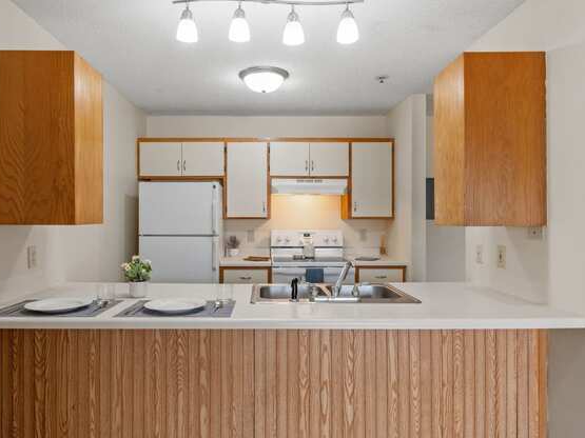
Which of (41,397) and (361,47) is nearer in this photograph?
(41,397)

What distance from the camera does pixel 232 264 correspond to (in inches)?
162

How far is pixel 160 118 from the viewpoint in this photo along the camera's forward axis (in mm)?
4645

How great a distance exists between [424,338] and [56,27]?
8.55 feet

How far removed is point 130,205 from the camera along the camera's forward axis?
417 cm

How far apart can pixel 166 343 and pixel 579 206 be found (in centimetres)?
182

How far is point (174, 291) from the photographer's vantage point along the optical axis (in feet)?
7.65

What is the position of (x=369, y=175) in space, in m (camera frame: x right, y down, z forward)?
(0.78, -0.44, 4.44)

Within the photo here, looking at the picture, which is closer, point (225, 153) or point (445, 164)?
point (445, 164)

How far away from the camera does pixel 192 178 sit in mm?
4414

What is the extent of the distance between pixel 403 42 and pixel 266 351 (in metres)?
2.05

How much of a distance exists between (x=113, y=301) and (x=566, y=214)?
2.02 meters

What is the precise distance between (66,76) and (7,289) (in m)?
1.05

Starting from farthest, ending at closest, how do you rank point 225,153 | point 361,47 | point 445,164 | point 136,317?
point 225,153 → point 361,47 → point 445,164 → point 136,317

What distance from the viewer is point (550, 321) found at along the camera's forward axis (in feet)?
5.68

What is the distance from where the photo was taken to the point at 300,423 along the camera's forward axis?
1958mm

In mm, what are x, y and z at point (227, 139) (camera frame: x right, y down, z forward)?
(-663, -806, 4396)

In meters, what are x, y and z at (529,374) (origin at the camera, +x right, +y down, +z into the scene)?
(1.07, 0.70, 2.00)

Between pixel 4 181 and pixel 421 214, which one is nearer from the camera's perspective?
pixel 4 181

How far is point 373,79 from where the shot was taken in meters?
3.49

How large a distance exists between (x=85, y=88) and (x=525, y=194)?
209 cm

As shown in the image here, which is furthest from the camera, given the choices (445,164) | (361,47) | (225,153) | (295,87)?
(225,153)

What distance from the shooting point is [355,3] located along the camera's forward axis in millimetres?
2244
